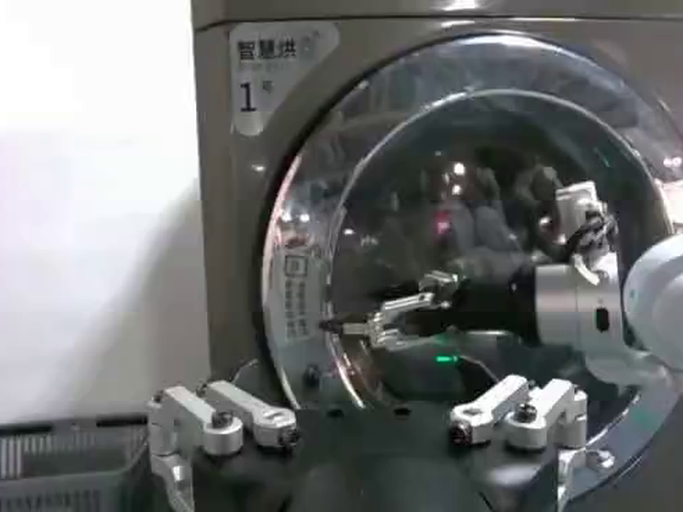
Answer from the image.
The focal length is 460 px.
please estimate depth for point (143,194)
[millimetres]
approx. 1381mm
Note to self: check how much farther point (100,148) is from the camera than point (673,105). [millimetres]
approx. 781mm
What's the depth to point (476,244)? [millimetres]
approx. 576mm
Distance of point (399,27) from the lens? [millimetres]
approx. 519mm
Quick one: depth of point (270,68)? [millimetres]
approx. 516mm
